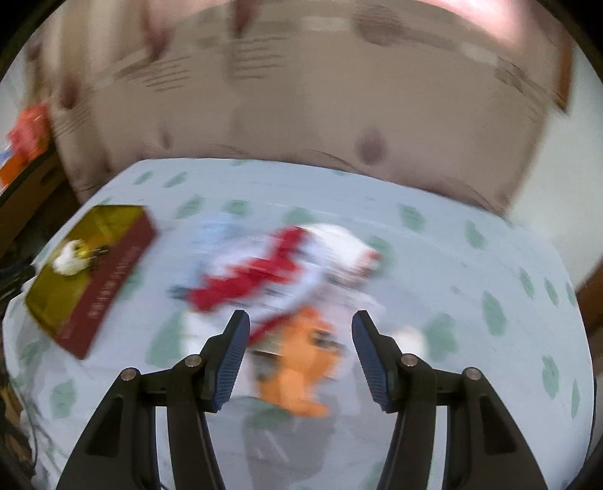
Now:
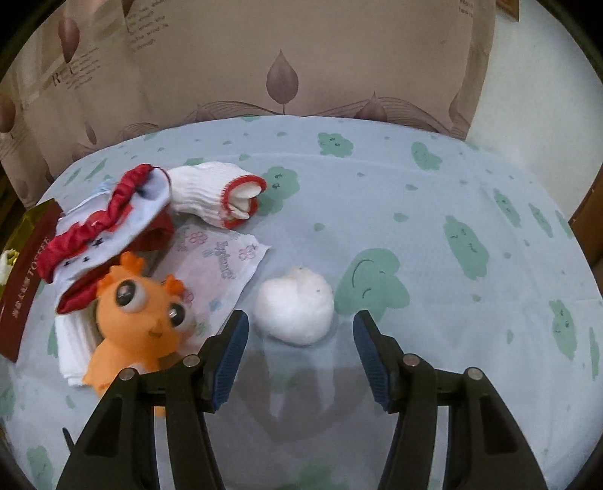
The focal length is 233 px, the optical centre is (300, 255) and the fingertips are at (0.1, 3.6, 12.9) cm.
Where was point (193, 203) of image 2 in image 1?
[329, 265]
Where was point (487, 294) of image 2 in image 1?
[501, 347]
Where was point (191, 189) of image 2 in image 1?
[329, 253]
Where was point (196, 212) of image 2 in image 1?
[331, 272]
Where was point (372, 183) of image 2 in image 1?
[439, 259]
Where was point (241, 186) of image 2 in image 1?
[367, 260]
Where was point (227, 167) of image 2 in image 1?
[348, 236]
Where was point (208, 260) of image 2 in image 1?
[342, 310]
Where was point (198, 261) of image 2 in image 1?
[337, 311]
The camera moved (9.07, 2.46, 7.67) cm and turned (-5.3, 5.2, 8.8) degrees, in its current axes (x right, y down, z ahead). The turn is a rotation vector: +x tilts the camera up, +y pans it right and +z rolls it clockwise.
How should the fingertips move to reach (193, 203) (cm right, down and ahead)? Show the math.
In image 1: (329, 265)
Lens distortion: too large to triangulate
Estimated depth ≈ 16.3 cm
Right of the camera ≈ -8.3 cm
Down from the camera ≈ -4.0 cm
From the fingertips = (right, down, depth) - fingertips = (-8.3, -4.0, 16.3) - (0.1, 3.6, 12.9) = (-8.4, -7.6, 3.4) cm
Between the fingers? no
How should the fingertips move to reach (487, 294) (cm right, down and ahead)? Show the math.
In image 1: (501, 347)
Lens distortion: too large to triangulate
Estimated depth ≈ 13.7 cm
Right of the camera ≈ 14.6 cm
Down from the camera ≈ 3.1 cm
From the fingertips = (right, down, depth) - fingertips = (14.6, 3.1, 13.7) - (0.1, 3.6, 12.9) = (14.5, -0.5, 0.8) cm
Between the fingers? no
